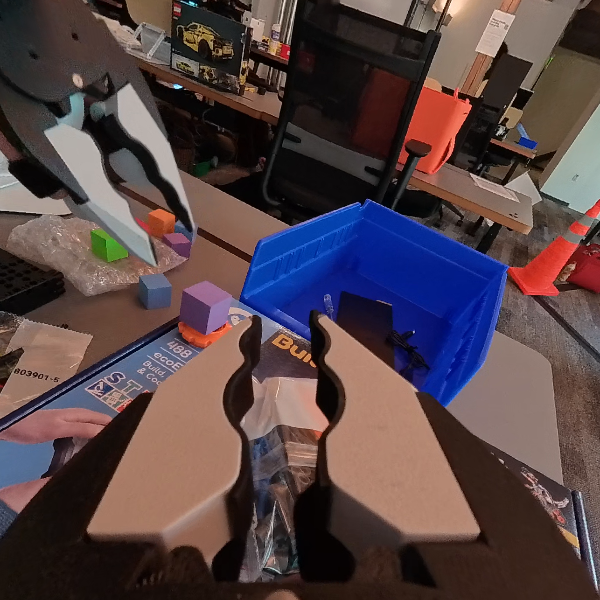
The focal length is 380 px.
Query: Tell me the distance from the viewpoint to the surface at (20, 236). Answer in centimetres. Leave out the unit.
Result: 37.5
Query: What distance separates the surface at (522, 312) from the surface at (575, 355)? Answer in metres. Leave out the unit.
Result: 0.426
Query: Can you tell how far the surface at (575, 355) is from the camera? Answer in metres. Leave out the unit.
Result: 2.336
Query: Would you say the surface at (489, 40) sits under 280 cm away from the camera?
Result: no
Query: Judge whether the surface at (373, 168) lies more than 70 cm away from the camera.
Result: yes
